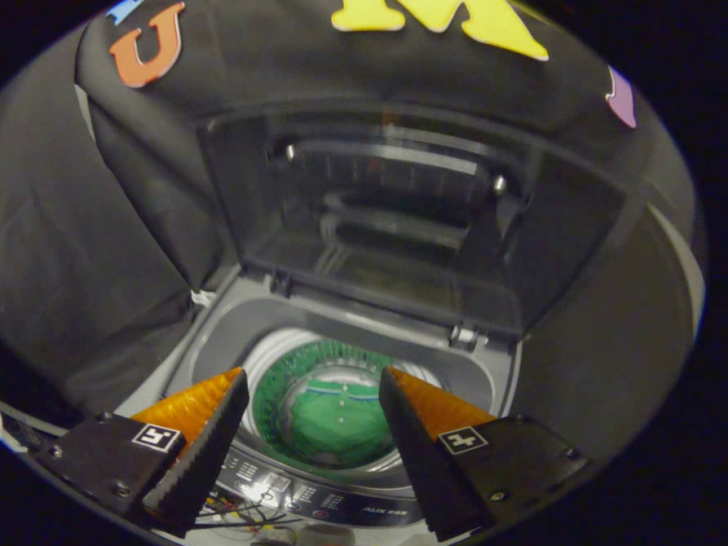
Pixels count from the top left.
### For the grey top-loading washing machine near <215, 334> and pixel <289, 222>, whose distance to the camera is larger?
grey top-loading washing machine near <215, 334>

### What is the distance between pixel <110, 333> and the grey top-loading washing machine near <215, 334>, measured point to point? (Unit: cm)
85.4

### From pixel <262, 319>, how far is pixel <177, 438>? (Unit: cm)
32.3

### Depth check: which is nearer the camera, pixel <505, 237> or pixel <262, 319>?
pixel <505, 237>

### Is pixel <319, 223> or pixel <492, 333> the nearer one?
pixel <319, 223>

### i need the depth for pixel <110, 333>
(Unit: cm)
65.2

